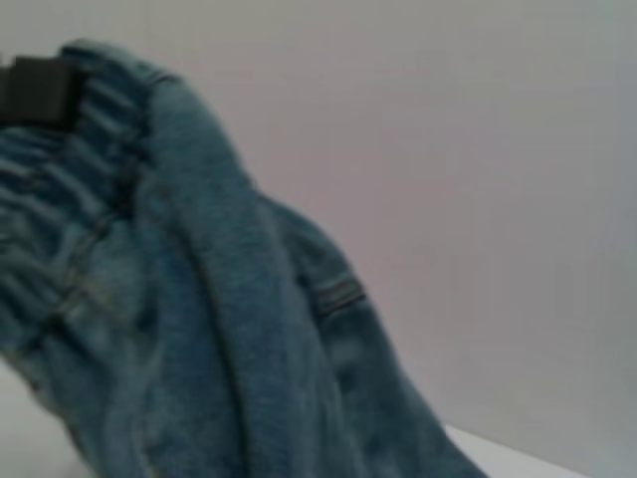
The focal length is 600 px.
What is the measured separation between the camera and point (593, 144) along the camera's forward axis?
0.345 meters

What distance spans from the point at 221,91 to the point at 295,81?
0.235 feet

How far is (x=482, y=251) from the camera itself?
0.398 metres

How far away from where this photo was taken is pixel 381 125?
0.410m

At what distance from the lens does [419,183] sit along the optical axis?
0.407m

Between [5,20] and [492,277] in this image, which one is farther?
[5,20]

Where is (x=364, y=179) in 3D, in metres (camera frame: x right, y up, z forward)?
(0.028, 0.043, 0.428)

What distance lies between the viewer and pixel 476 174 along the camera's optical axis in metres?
0.385

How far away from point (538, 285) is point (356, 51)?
194 millimetres

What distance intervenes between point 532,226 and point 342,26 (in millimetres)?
181

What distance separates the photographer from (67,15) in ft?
1.809

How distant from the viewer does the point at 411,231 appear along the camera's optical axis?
16.55 inches

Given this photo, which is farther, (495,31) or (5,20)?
(5,20)

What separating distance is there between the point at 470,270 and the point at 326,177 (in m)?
0.123

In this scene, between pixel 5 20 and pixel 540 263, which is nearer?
pixel 540 263

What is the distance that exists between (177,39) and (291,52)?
0.366ft

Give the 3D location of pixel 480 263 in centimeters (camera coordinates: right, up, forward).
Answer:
(10.3, -1.5, 40.1)

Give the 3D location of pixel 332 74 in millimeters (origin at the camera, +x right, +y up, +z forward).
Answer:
(5, 115, 419)

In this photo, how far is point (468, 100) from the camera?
14.76 inches

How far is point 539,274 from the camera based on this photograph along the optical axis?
0.382 metres

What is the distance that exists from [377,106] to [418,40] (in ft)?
0.163
